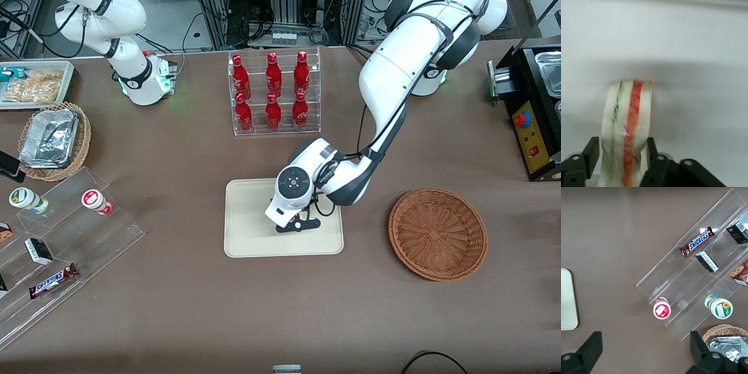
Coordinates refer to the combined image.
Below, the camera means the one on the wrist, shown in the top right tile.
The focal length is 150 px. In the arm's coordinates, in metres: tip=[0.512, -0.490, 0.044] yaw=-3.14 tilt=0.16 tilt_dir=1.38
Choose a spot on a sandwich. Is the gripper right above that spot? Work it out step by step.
Sandwich: at (627, 124)
Spot straight below the gripper: (623, 143)
Offset right in the picture ≈ 0.006 m
Offset up in the picture ≈ 0.030 m
Picture right, in the arm's axes = (cos(yaw), sin(yaw)) = (cos(-3.14), sin(-3.14)) = (-1.000, -0.002)
Picture up, in the arm's axes = (-sin(yaw), cos(yaw)) = (0.002, -1.000)
Move = offset right × picture right + offset up × picture up = 0.006 × (-1.000, -0.002) + 0.030 × (0.002, -1.000) = (-0.006, -0.030) m
Goal = tip + move = (0.512, -0.490) + (-0.006, -0.030) = (0.506, -0.520) m
Length of the move = √((-0.006)² + (-0.030)²) = 0.031 m
Lined up (within 0.02 m)? 0.031 ≥ 0.02, so no
